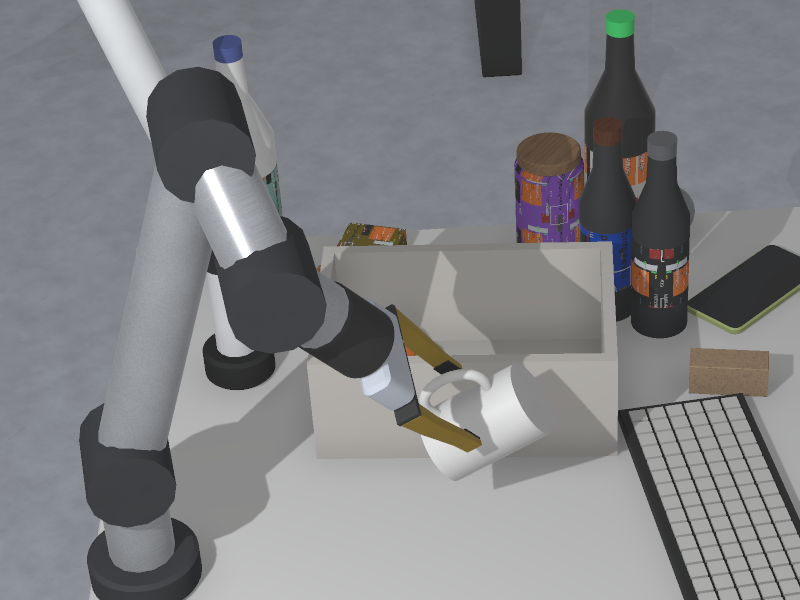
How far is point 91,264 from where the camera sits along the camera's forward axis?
160.55 inches

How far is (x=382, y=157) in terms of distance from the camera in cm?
432.7

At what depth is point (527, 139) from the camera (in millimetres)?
2322

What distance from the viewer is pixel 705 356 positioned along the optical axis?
2.160 meters

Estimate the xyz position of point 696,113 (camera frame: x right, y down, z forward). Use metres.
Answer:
(0.616, -0.387, 4.394)

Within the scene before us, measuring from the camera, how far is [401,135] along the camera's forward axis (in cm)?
439.1

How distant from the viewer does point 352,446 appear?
2109mm

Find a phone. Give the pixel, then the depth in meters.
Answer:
(749, 290), 2.293 meters

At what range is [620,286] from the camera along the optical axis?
2249mm

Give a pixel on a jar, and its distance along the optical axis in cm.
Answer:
(548, 188), 229.1 cm

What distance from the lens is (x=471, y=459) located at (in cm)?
196.5

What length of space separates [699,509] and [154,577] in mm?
516

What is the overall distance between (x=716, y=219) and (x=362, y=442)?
0.560 meters

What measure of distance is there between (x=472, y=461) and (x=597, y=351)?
1.028ft

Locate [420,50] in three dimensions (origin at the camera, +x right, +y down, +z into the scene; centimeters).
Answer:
(4.5, -55.1, 467.3)

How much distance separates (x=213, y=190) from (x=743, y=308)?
2.536 feet

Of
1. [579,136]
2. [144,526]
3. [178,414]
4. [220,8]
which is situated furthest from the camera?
[220,8]

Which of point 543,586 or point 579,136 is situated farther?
point 579,136

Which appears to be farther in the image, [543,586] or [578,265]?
[578,265]
